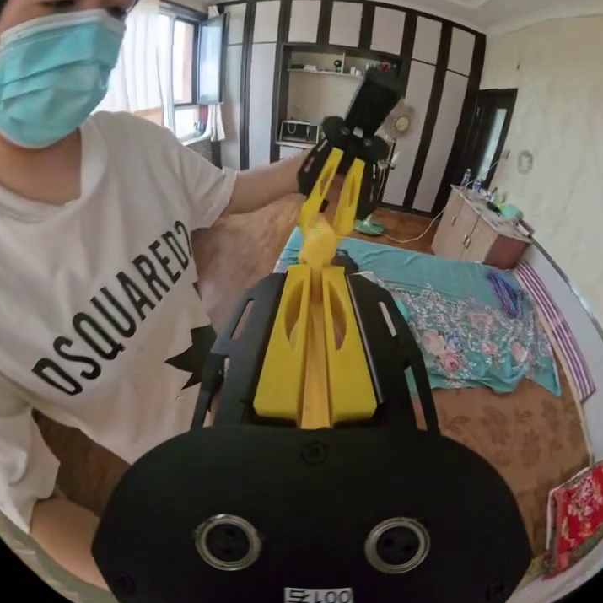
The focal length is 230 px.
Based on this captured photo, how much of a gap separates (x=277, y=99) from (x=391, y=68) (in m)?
1.958

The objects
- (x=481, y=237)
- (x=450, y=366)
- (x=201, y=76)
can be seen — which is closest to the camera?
(x=450, y=366)

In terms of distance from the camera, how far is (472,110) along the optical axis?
87.13 inches

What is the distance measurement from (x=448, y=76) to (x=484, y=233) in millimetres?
2649

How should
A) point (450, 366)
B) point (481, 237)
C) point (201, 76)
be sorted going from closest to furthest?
point (450, 366) → point (481, 237) → point (201, 76)

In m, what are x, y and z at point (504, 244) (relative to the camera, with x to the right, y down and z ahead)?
(1.955, -0.479, 1.700)

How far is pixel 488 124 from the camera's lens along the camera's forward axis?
80.55 inches

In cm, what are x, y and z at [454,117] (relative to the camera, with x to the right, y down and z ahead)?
(238.2, -274.0, 240.4)

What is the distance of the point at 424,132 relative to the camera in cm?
271.3

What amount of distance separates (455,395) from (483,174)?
3.094 metres

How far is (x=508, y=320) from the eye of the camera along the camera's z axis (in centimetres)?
138.2

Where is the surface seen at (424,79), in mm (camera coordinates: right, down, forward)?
(1828, -3199, 2153)

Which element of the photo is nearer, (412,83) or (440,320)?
(440,320)

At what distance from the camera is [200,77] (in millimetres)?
2654

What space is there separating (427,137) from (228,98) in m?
3.417

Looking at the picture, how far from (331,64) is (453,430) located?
4739 mm

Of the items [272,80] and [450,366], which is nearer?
[450,366]

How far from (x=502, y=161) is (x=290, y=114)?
3.459m

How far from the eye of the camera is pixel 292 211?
3.499 metres

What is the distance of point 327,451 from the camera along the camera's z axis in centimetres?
5.0

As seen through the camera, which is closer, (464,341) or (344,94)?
(464,341)

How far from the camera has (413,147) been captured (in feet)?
9.507

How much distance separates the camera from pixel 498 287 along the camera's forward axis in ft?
5.357
